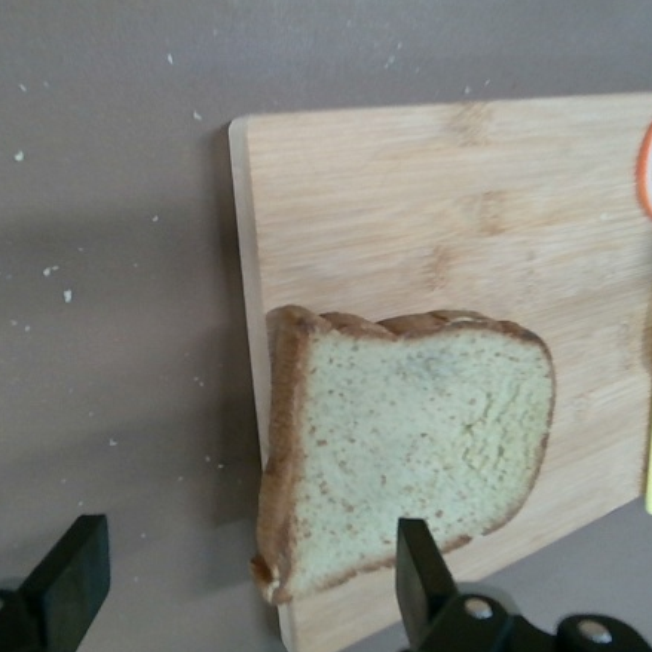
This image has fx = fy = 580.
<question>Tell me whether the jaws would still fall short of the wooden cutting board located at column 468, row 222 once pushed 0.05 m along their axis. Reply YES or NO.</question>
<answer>YES</answer>
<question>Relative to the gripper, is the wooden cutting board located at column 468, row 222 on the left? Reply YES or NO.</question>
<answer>NO</answer>
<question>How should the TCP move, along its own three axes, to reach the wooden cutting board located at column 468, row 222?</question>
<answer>0.084 m to the right; 0.095 m up; 0.087 m forward</answer>
